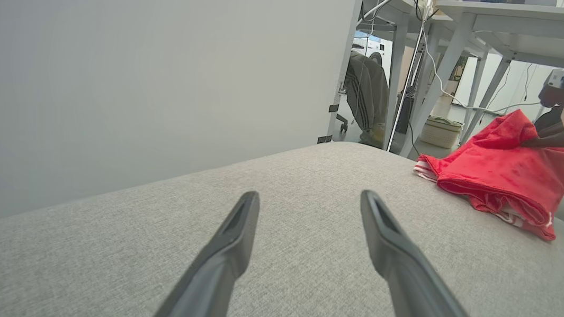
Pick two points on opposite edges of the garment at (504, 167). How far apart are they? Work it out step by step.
Real size ≈ 13.7 cm
Edge pixels: (479, 210), (531, 123)
Apparent size = √((531 - 479)² + (210 - 123)²) = 101 px
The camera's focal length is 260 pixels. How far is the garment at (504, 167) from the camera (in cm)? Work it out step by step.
Depth = focal length × real size / apparent size = 260 × 13.7 / 101 = 35.3 cm
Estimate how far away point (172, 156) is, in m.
0.496
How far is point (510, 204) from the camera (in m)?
0.318
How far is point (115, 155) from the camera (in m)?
0.427
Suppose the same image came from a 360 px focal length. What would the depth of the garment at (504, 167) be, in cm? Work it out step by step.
Depth = focal length × real size / apparent size = 360 × 13.7 / 101 = 48.8 cm
